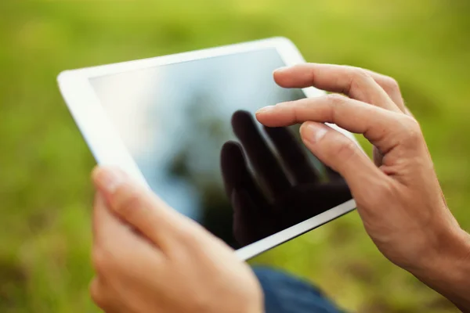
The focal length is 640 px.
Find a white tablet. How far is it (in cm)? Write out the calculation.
Pixel: (211, 141)
Opposite edges: (67, 70), (347, 211)
Size in the image = √((347 - 67)² + (211 - 70)²) = 313 px
Actual size ≈ 21.0 cm
Depth = focal length × actual size / size in the image = 640 × 21.0 / 313 = 42.9 cm
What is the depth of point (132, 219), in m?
0.33
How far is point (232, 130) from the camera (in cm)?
44.6
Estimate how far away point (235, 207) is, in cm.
42.0
